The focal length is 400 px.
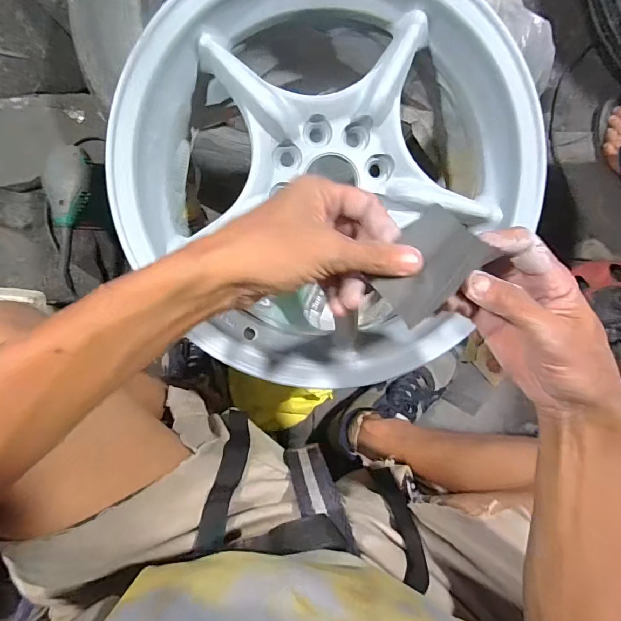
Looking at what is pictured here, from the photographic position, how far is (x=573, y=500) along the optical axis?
29.4 centimetres

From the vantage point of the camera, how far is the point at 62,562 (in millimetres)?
301

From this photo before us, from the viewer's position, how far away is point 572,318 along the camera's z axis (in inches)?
10.38

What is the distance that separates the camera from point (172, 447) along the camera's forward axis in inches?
15.40

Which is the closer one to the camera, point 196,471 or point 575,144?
point 196,471

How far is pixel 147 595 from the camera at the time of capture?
0.848ft

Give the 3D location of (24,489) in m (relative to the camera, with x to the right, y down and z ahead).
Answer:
(-0.193, 0.120, 0.277)

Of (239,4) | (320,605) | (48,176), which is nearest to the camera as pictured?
(320,605)

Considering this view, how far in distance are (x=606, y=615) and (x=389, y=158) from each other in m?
0.39

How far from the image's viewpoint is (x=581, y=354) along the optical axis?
0.837 feet

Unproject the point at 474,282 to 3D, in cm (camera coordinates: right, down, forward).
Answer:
(10.8, -1.9, 26.6)

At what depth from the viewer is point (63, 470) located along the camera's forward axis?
304mm

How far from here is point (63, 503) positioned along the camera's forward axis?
0.988 feet

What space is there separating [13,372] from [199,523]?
22.5cm

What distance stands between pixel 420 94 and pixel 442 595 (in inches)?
21.21

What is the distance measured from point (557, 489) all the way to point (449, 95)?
0.39 m

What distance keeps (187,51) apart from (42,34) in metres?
0.52

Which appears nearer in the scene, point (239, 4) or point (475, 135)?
point (239, 4)

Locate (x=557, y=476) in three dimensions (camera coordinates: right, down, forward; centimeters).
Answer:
(18.1, 12.0, 30.2)

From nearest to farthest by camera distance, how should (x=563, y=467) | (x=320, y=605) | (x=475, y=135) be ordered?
(x=320, y=605), (x=563, y=467), (x=475, y=135)

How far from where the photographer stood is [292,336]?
1.464ft

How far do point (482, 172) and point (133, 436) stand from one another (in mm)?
432

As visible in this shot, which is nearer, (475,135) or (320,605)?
(320,605)
